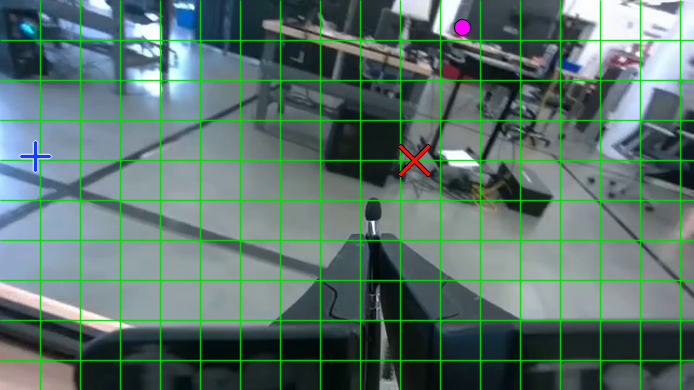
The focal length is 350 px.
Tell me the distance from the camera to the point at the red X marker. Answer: 3.09 m
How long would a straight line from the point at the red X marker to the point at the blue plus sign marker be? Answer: 2.57 m
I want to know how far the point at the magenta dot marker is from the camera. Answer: 2.67 m
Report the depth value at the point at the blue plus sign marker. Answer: 1.85 m
